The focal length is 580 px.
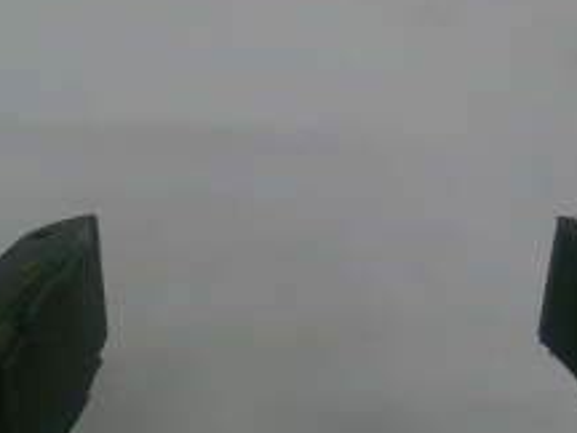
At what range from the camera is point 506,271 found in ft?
0.50

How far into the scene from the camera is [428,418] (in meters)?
0.12

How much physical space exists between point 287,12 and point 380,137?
0.186 ft

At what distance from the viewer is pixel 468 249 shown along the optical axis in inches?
6.01

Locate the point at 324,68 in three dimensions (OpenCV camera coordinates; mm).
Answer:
(11, -46, 182)

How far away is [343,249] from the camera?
0.14 metres

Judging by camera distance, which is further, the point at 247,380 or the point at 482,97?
the point at 482,97

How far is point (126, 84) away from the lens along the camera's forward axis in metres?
0.16

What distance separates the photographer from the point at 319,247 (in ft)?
0.47

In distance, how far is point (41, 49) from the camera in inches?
6.40

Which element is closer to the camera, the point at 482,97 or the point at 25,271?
the point at 25,271

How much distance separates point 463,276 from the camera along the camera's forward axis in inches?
5.81

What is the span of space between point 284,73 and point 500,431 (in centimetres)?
11.3

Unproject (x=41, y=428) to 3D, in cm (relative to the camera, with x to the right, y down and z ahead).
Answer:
(-3.0, 2.5, 6.7)

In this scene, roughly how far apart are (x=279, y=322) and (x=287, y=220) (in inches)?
1.10

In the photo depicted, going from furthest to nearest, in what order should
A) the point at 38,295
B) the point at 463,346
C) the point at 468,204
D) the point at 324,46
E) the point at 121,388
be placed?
the point at 324,46 > the point at 468,204 > the point at 463,346 > the point at 121,388 > the point at 38,295

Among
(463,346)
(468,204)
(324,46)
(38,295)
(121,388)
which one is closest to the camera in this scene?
(38,295)

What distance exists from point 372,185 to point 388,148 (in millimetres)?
15

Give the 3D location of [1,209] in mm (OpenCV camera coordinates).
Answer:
(-67, -2, 133)

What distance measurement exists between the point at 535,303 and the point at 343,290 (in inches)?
1.97

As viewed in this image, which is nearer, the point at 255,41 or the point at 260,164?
the point at 260,164

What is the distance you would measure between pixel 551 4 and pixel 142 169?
173 millimetres

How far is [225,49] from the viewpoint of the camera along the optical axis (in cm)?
17.7
